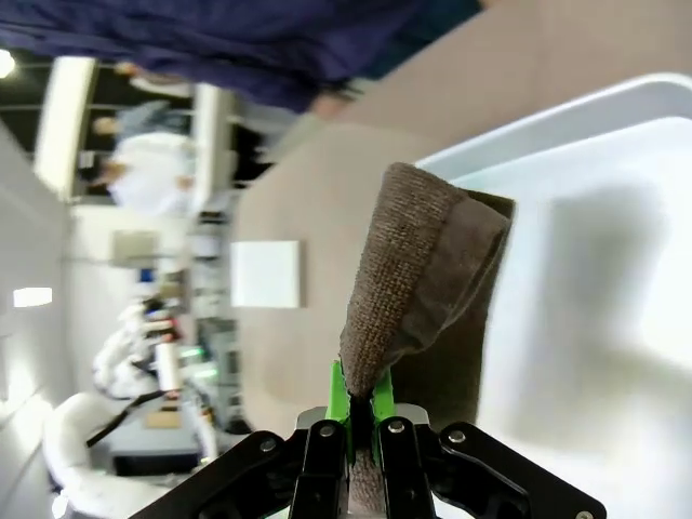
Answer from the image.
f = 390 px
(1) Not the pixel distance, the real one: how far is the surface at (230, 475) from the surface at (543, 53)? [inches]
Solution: ~12 inches.
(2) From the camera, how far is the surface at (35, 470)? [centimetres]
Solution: ~250 centimetres.
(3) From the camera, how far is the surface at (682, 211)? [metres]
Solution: ~0.15 metres.
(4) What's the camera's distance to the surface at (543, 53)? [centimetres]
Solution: ~23 centimetres.
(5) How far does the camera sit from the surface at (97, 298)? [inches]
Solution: ~183 inches.
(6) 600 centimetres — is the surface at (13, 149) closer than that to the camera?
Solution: Yes.
